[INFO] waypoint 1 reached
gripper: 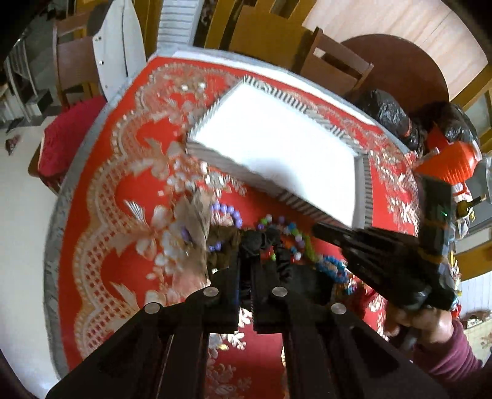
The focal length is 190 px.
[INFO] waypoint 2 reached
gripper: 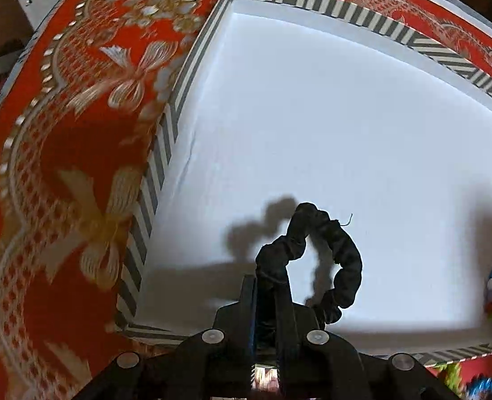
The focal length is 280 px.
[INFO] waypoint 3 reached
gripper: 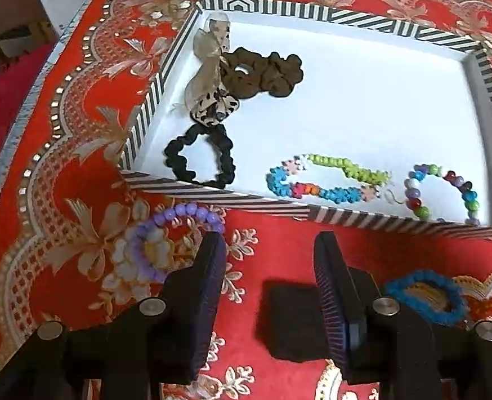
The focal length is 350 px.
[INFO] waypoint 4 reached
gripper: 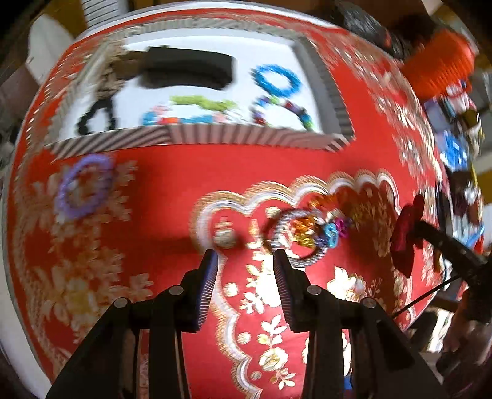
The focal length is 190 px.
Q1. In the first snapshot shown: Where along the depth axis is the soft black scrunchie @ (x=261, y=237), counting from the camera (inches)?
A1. ~4.7 in

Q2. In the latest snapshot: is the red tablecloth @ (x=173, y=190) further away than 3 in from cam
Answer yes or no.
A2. yes

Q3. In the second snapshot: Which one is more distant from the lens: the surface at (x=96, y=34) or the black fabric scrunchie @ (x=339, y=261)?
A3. the surface at (x=96, y=34)

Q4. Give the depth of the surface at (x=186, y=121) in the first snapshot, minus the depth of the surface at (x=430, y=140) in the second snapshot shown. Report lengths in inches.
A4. 4.4 in

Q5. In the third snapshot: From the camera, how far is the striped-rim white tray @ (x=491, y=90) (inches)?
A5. ~11.0 in

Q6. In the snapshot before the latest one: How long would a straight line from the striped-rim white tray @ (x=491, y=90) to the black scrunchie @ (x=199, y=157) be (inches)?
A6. ~11.8 in

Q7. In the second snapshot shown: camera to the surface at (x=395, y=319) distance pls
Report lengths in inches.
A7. ~5.0 in

